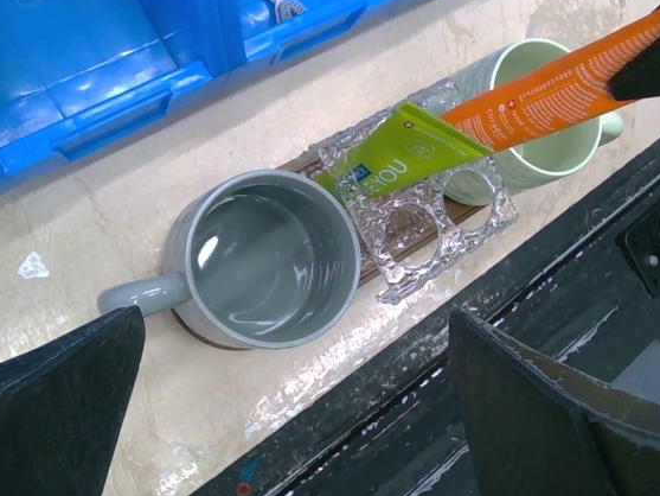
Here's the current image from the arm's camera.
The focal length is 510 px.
### Quick sanity check: is the lime-green tube closer than 7cm to the end effector tips?
[a] No
[b] Yes
[a] No

### Identify whether the grey mug is left or right of the gripper in the image.
[a] right
[b] left
[b] left

### The grey mug — how far ahead of the fingertips along the approach axis?
[a] 24.4cm
[b] 13.0cm
[c] 45.8cm
[d] 7.0cm
[b] 13.0cm

